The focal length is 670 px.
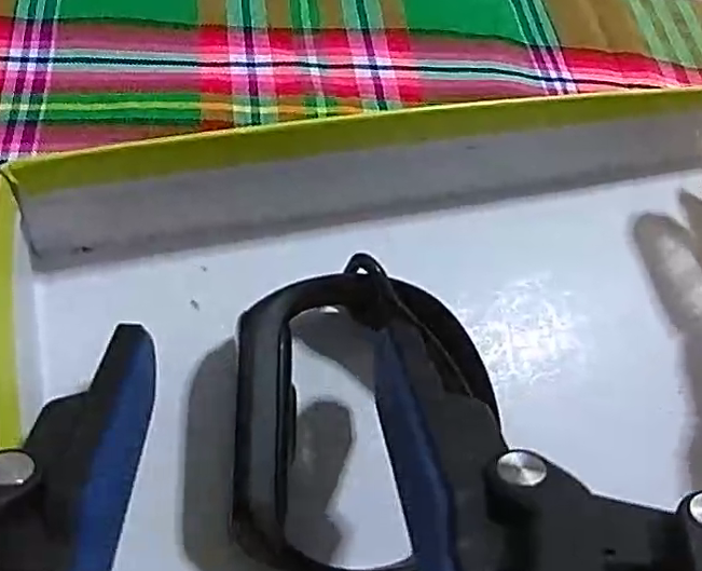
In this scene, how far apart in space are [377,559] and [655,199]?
133 mm

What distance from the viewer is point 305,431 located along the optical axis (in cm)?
13.8

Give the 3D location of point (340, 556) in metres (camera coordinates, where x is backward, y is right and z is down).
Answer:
(-0.129, -0.001, 0.056)

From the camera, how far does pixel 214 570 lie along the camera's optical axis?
0.399 ft

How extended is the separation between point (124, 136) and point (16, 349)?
0.07 meters

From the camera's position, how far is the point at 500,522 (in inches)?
3.11

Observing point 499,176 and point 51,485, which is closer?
point 51,485

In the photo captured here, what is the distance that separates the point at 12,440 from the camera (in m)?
0.10

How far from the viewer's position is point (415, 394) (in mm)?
100

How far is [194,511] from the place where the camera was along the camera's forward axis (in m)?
0.13

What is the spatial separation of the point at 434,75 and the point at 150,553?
5.95 inches

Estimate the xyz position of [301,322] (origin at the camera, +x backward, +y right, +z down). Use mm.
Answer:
(-148, -11, 8)

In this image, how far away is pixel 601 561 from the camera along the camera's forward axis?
0.225 feet

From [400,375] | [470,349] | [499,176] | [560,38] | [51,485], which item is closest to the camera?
[51,485]

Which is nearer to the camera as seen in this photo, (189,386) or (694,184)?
(189,386)

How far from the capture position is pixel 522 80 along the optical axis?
0.20m

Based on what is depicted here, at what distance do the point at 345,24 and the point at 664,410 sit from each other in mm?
145
